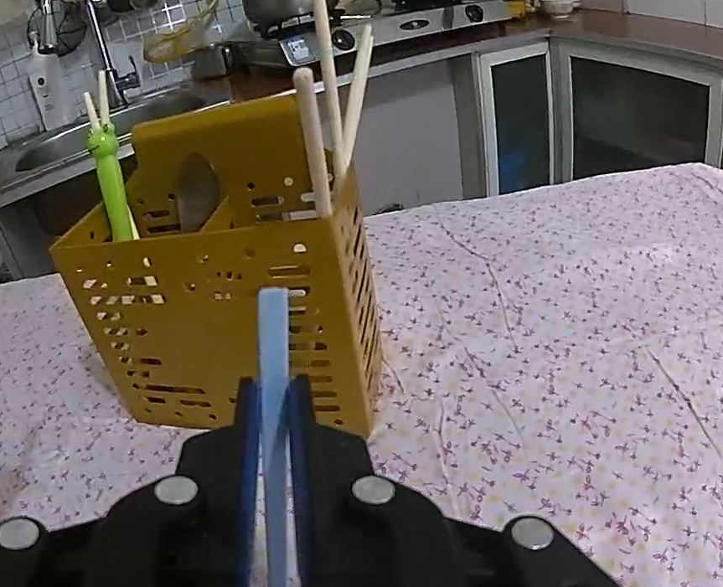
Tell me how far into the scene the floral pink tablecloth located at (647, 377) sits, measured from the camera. 27.0 cm
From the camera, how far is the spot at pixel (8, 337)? 38.7 cm
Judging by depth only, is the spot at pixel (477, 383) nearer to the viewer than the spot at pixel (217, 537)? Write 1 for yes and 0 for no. 0
